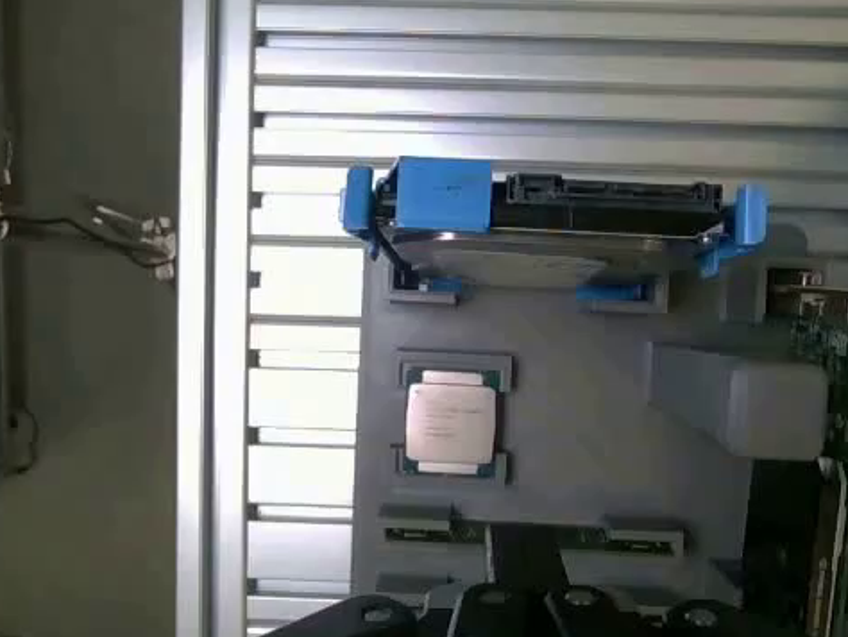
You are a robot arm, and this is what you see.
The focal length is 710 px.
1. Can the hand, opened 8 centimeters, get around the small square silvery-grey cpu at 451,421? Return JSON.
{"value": true}
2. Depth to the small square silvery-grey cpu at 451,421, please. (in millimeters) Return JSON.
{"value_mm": 336}
